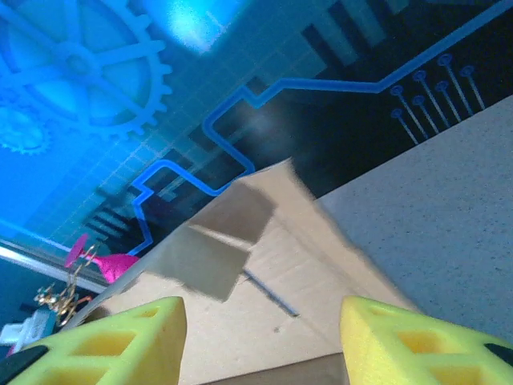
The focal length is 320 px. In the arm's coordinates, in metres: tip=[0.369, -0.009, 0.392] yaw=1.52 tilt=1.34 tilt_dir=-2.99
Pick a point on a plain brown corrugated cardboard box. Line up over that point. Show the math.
Plain brown corrugated cardboard box: at (266, 226)
Spot straight below the gripper: below the picture
Offset right in the picture ≈ -0.035 m
Offset up in the picture ≈ 0.081 m
Picture right, in the arm's axes = (cos(yaw), sin(yaw)) = (cos(1.52), sin(1.52)) = (0.051, 0.999)
Picture up, in the arm's axes = (-sin(yaw), cos(yaw)) = (-0.999, 0.051)
Move = offset right × picture right + offset up × picture up = -0.035 × (0.051, 0.999) + 0.081 × (-0.999, 0.051) = (-0.083, -0.031) m
New position = tip + move = (0.369, -0.009) + (-0.083, -0.031) = (0.286, -0.040) m
Length of the move = √((-0.083)² + (-0.031)²) = 0.089 m
Lined up before moving (within 0.02 m)? 0.089 ≥ 0.02, so no
